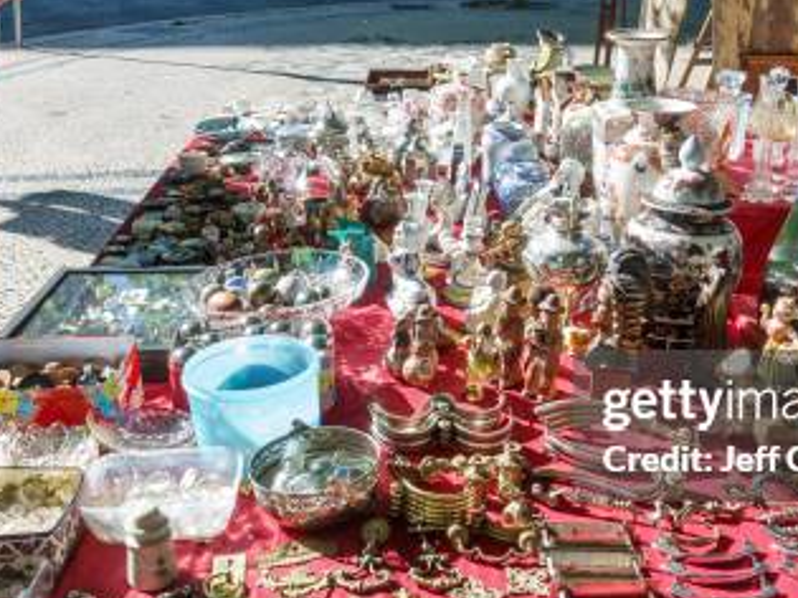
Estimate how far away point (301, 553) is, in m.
1.527
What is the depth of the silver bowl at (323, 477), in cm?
160.5
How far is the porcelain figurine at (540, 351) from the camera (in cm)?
197.0
